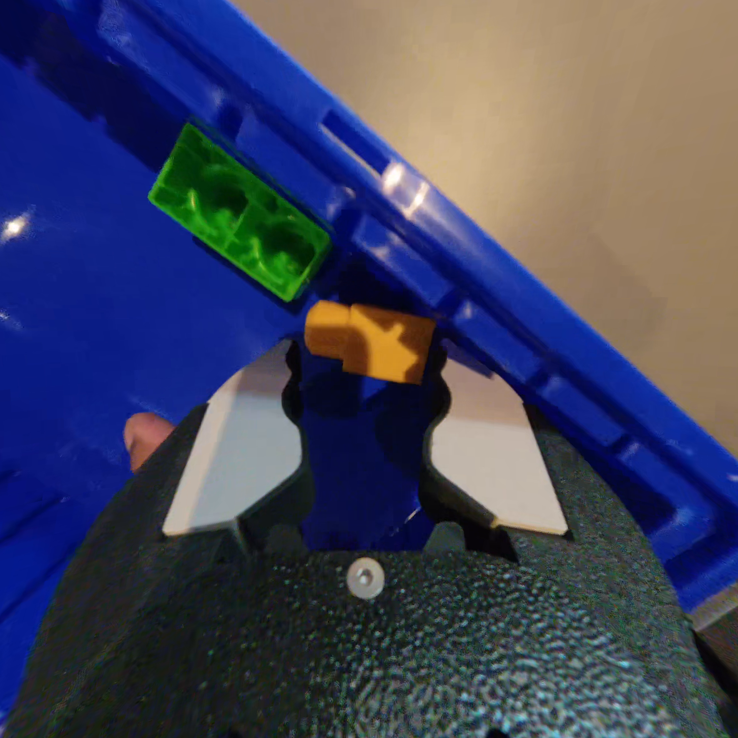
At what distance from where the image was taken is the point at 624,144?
0.144 metres

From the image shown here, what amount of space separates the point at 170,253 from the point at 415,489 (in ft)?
0.643

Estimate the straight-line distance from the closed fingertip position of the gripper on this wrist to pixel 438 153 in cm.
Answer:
9.7

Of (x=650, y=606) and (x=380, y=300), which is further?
(x=380, y=300)

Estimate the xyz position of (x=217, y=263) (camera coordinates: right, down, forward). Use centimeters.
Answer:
(-7.9, -5.5, 16.2)

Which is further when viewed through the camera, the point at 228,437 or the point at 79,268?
the point at 79,268

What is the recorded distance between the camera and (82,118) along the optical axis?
0.143 meters

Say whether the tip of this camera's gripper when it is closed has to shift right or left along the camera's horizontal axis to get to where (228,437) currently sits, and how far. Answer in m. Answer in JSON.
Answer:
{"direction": "left", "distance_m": 0.035}

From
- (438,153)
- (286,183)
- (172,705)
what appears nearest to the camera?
(172,705)

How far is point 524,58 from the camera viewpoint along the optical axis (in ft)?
0.443

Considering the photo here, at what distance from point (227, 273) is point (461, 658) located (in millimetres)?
174

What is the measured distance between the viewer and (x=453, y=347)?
0.381 ft

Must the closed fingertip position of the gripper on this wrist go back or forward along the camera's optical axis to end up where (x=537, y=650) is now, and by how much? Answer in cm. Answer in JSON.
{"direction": "back", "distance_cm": 10.1}

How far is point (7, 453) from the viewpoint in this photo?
19.8 cm

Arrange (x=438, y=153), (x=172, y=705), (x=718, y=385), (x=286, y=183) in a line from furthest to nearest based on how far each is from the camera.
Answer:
1. (x=718, y=385)
2. (x=438, y=153)
3. (x=286, y=183)
4. (x=172, y=705)

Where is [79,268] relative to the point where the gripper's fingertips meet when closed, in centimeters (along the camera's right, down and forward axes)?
(-15.3, -4.2, 2.1)

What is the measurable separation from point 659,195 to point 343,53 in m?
0.162

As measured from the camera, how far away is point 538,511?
2.47 inches

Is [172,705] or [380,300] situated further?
[380,300]

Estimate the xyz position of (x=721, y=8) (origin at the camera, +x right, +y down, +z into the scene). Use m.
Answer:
(0.146, -0.149, 0.128)

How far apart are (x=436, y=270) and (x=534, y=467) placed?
0.168ft

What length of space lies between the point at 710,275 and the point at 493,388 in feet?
0.528

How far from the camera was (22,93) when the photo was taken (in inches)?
5.56

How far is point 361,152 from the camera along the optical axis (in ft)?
0.199

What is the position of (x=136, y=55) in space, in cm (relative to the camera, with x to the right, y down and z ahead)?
(-4.8, -6.4, 6.4)

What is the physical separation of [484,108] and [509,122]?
0.043 ft

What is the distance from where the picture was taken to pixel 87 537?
0.191ft
